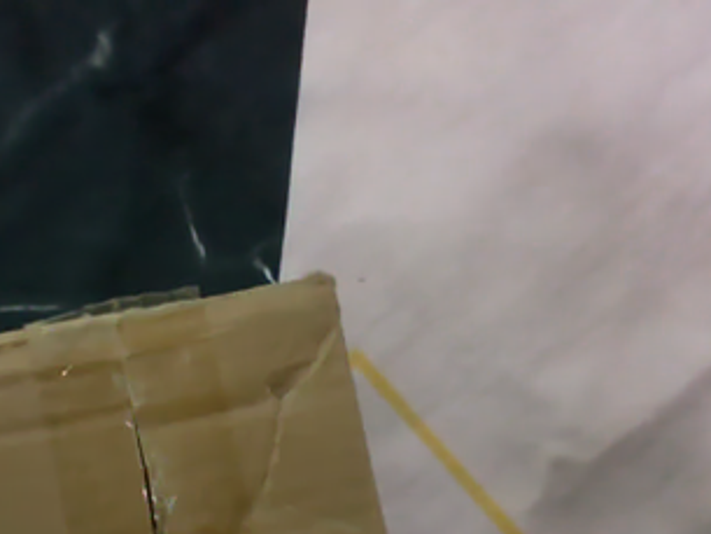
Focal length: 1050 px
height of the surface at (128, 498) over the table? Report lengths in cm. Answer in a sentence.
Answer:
Its height is 14.3 centimeters.
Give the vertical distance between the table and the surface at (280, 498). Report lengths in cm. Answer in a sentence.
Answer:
It's 14.2 centimeters up.
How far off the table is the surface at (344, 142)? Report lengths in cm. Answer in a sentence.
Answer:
It's 0.0 centimeters up.
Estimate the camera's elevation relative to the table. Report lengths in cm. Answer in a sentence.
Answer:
It's 39.5 centimeters up.
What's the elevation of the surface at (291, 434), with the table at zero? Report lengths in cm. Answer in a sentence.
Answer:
Its height is 14.2 centimeters.
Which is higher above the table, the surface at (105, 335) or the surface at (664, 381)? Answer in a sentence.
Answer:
The surface at (105, 335) is higher.
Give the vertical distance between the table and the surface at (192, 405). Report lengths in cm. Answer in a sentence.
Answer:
Its height is 14.2 centimeters.
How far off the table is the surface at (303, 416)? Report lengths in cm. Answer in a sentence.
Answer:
Its height is 14.2 centimeters.
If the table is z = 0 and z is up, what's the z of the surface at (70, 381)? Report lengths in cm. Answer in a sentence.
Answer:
It's 14.4 centimeters up.
